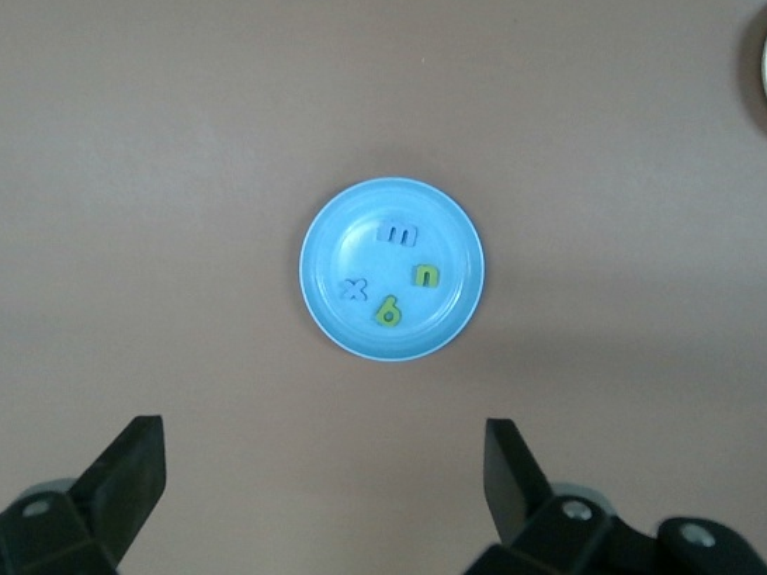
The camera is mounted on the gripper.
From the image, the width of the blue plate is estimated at 20 centimetres.
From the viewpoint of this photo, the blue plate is 61 centimetres away.
